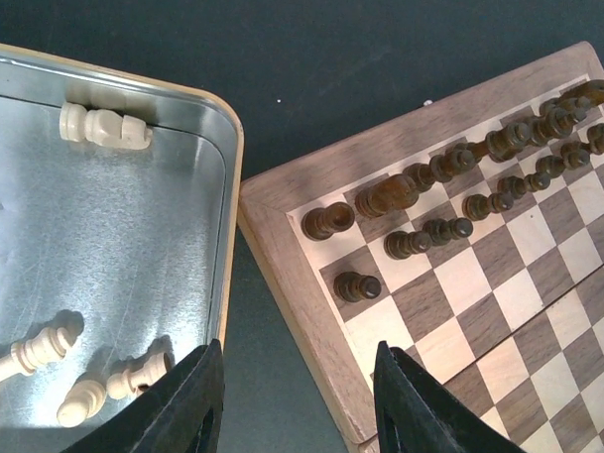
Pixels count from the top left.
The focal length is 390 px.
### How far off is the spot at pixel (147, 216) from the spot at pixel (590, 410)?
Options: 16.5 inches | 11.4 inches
11.4 inches

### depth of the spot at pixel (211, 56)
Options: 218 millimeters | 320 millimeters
218 millimeters

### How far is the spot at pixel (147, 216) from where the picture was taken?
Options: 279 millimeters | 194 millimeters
194 millimeters

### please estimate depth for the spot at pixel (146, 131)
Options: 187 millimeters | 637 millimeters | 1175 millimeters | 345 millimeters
187 millimeters

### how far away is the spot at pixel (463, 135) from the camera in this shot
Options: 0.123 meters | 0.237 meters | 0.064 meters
0.237 meters

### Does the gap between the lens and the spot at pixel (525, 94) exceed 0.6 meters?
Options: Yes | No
No

